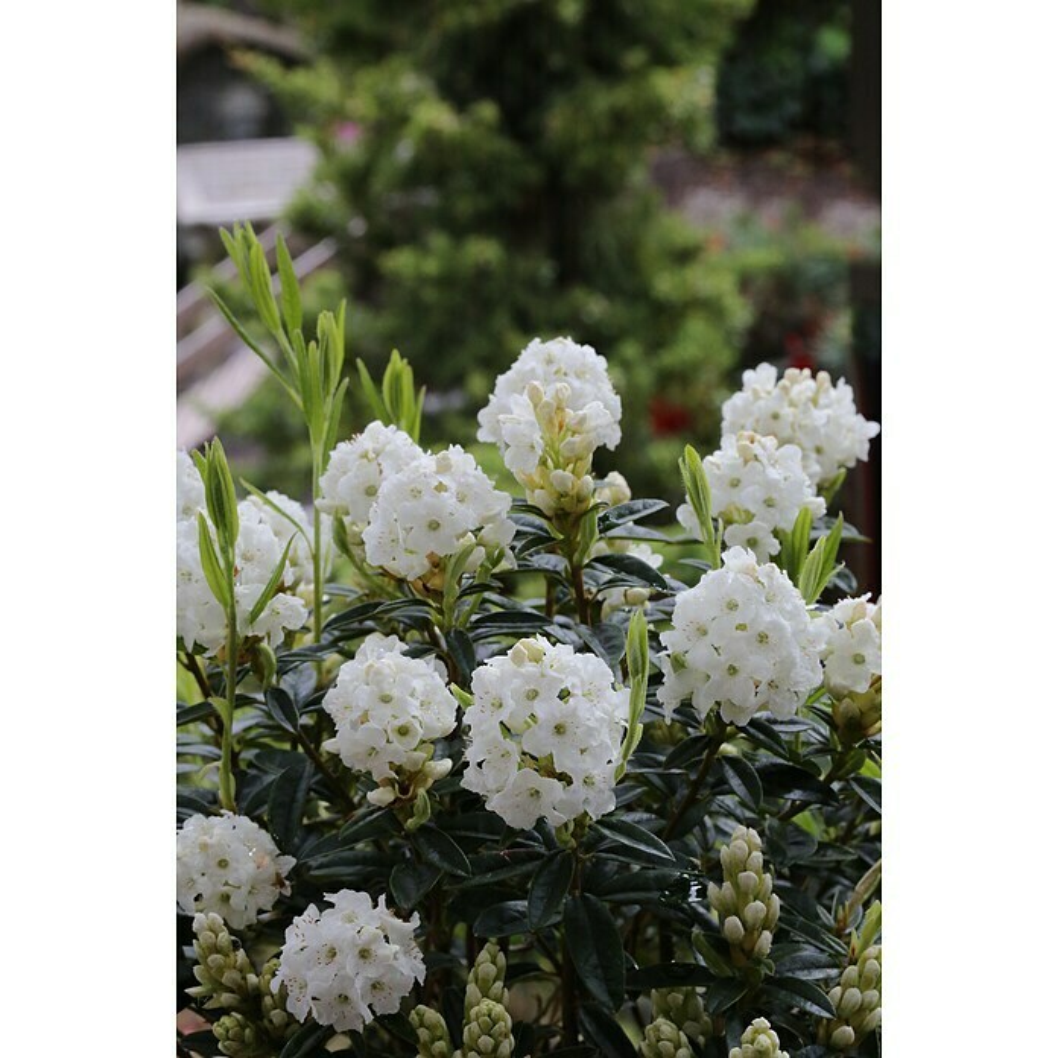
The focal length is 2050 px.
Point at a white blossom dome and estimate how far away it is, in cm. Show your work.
Location: (544, 734)
Endpoints: (541, 817), (548, 642)
Span in the image = sqrt((548 - 541)^2 + (817 - 642)^2) = 175 px
Physical span ≈ 8.3 cm
Depth = focal length * physical span / span in the image = 2050 * 8.3 / 175 = 97.2 cm
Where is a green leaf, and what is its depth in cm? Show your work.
Location: (596, 949)
Endpoints: (579, 897), (614, 1008)
Span in the image = sqrt((614 - 579)^2 + (1008 - 897)^2) = 116 px
Physical span ≈ 5.8 cm
Depth = focal length * physical span / span in the image = 2050 * 5.8 / 116 = 102.5 cm
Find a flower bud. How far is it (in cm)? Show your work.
Location: (745, 899)
Endpoints: (741, 827), (750, 962)
Span in the image = sqrt((750 - 741)^2 + (962 - 827)^2) = 135 px
Physical span ≈ 6.8 cm
Depth = focal length * physical span / span in the image = 2050 * 6.8 / 135 = 103.3 cm
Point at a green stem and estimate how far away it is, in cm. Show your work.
Location: (230, 715)
Endpoints: (227, 809), (233, 578)
Span in the image = sqrt((233 - 227)^2 + (809 - 578)^2) = 231 px
Physical span ≈ 12.5 cm
Depth = focal length * physical span / span in the image = 2050 * 12.5 / 231 = 110.9 cm
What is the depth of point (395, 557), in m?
1.079
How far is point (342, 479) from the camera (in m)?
1.127
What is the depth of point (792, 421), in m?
1.253
